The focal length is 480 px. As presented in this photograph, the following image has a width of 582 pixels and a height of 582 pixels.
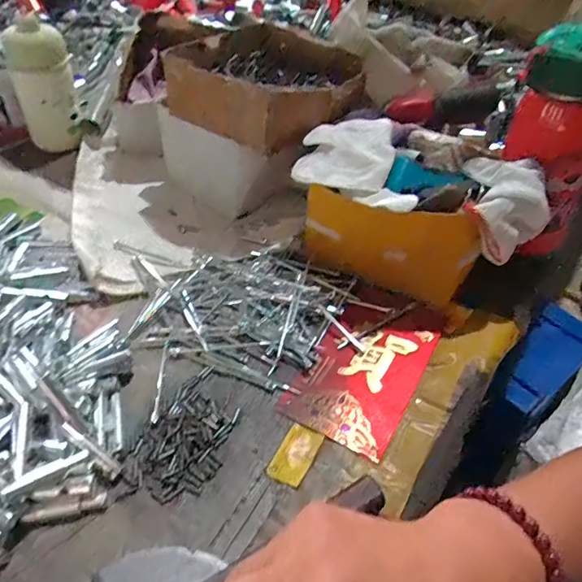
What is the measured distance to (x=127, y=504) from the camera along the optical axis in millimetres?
309

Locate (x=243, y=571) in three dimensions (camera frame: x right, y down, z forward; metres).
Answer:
(-0.022, 0.127, 0.218)

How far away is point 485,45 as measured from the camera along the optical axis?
0.942 meters

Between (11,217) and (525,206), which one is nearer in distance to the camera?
(525,206)

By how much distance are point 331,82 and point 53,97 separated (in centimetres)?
33.8

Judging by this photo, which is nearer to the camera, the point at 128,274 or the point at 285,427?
the point at 285,427

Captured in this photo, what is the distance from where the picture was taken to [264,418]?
360 millimetres

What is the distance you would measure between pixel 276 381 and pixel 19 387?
185mm

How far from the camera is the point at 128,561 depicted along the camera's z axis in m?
0.278

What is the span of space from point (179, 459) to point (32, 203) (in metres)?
0.367

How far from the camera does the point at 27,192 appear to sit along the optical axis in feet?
1.807

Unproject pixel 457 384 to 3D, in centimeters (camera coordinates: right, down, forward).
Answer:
(13.2, 7.5, 38.1)

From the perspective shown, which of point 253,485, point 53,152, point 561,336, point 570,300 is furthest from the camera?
point 570,300

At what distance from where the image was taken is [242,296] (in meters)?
0.438

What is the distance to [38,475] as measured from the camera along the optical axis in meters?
0.290

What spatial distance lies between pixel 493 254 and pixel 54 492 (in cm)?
37.6

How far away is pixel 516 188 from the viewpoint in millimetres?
403

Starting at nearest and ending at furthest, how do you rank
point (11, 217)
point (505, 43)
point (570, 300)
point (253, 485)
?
point (253, 485), point (11, 217), point (505, 43), point (570, 300)

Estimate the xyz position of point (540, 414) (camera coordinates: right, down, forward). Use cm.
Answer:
(35.1, 17.5, 67.6)

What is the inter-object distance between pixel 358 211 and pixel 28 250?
0.324 metres

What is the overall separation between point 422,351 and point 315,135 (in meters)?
0.221

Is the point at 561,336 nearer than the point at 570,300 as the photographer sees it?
Yes

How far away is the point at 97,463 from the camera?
12.46 inches
